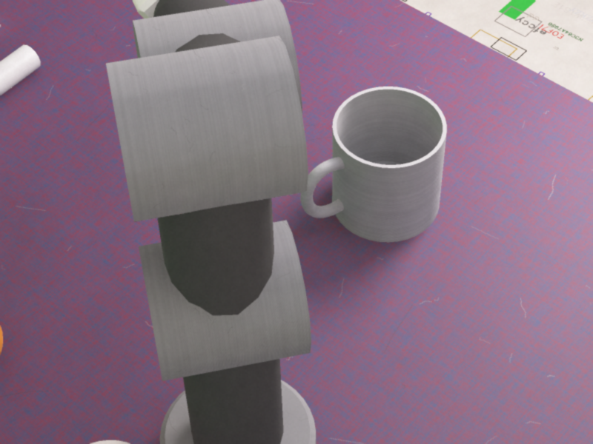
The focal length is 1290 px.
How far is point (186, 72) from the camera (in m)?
0.65
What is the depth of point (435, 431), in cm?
94.9
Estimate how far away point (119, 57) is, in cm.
121.7
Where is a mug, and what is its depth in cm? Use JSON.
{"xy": [381, 188], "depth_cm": 101.6}
